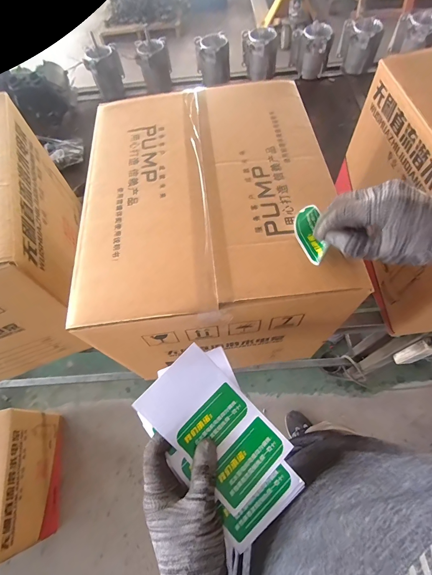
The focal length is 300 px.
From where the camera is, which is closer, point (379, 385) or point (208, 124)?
point (208, 124)

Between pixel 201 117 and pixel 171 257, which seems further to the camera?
pixel 201 117

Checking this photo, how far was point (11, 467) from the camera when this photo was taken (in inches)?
39.51

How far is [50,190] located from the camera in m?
0.652

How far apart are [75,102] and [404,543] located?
4.585ft

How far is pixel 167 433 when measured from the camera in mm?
323

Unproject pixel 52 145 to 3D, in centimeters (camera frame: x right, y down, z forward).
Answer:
(-55.5, -48.2, 100.4)

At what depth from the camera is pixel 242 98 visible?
535 mm

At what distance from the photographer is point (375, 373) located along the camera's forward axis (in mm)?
1375

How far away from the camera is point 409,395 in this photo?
129.3 centimetres

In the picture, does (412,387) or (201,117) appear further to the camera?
(412,387)

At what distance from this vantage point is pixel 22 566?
111.1cm

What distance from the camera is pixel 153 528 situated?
0.926 ft

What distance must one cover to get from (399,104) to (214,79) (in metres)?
0.777

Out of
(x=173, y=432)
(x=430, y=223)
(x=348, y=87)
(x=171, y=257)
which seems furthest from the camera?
(x=348, y=87)

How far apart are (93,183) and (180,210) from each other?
6.07 inches

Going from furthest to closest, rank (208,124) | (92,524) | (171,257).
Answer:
(92,524)
(208,124)
(171,257)

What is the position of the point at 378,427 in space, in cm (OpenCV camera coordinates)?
(72.4, 62.5, 131.7)

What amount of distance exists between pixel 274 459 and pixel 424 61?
2.335 feet

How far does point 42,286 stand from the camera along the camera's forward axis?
46.7cm

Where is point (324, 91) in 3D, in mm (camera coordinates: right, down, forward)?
(409, -737, 1110)

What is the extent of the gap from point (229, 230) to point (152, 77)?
99.9 centimetres

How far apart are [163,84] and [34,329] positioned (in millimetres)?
1004
